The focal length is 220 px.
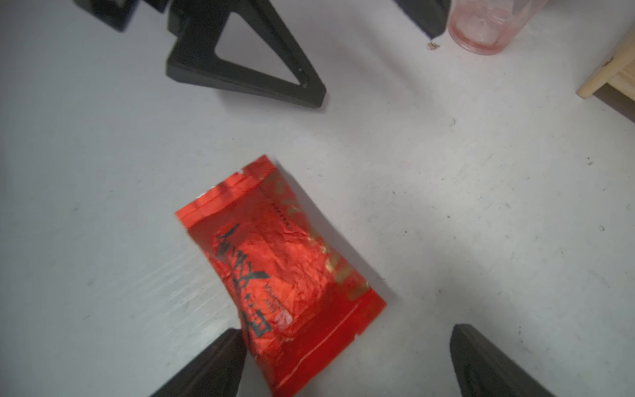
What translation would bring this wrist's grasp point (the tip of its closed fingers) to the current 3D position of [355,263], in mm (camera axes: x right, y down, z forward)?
(13, -22, 25)

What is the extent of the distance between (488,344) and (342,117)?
13.5cm

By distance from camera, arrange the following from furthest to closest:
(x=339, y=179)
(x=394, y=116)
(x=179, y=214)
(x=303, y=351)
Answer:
(x=394, y=116) > (x=339, y=179) > (x=179, y=214) > (x=303, y=351)

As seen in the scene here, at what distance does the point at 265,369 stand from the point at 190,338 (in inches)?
1.69

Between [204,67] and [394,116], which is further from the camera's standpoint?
[394,116]

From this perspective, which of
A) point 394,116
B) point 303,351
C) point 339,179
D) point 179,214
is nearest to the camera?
point 303,351

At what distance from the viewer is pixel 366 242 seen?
0.125m

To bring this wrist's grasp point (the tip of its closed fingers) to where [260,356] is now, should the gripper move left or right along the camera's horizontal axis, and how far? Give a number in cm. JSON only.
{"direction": "left", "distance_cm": 2.8}

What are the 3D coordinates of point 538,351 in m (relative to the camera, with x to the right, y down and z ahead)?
(0.106, 0.069, 0.112)

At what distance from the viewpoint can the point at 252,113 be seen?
14.9 cm

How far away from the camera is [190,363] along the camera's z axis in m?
0.080

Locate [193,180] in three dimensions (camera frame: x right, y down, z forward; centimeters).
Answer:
(-8.0, -1.4, 12.9)

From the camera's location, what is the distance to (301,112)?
15.2cm

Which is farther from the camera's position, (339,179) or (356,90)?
(356,90)

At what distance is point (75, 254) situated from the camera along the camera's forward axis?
11.0 centimetres

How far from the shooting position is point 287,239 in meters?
0.104

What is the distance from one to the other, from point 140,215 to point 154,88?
0.283 ft

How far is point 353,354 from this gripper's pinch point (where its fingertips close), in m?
0.021

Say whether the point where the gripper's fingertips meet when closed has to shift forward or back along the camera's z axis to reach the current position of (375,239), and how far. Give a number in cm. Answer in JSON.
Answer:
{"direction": "forward", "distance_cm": 3.1}

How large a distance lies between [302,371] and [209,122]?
0.142 m

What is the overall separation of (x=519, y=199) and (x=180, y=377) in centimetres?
19.4

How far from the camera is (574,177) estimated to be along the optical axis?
6.00 inches

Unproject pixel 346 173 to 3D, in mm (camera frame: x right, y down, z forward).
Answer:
(10, -19, 139)

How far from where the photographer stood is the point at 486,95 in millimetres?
173

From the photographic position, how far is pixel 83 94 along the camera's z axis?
0.144 metres

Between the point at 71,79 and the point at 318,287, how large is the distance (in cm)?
20.7
